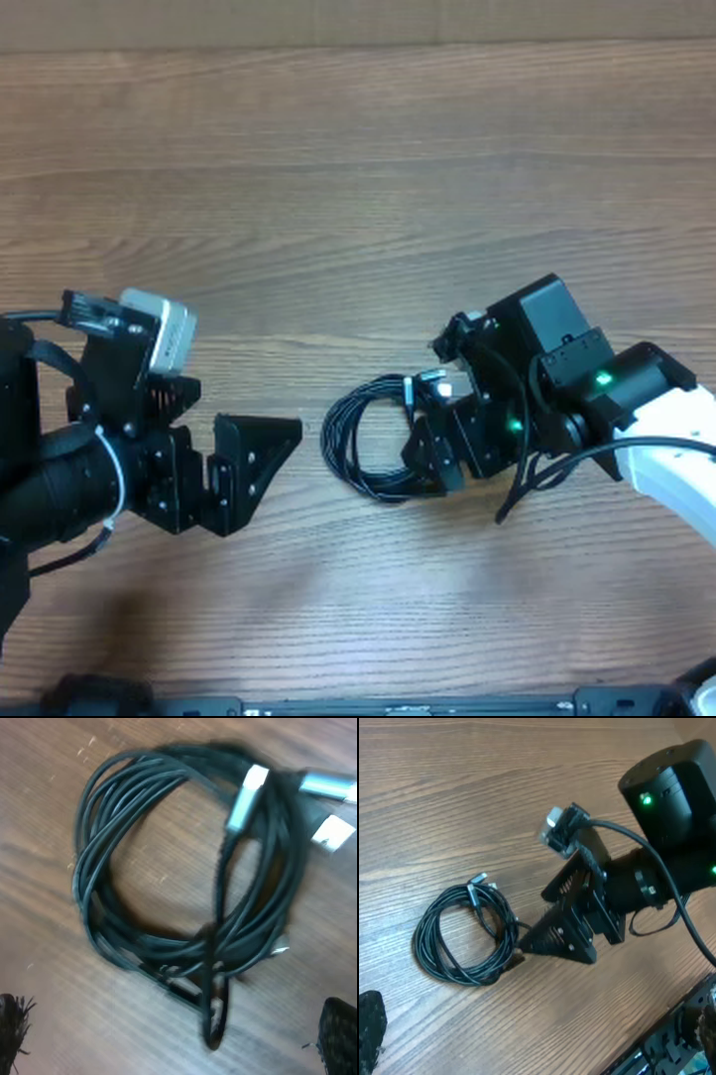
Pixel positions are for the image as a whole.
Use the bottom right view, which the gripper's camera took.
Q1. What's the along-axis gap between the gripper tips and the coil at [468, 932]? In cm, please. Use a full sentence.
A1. The axial distance from the jaws to the coil at [468, 932] is 29.0 centimeters.

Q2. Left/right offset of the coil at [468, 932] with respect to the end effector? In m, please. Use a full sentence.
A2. Laterally, the coil at [468, 932] lies away from the gripper tips by 0.105 meters left.

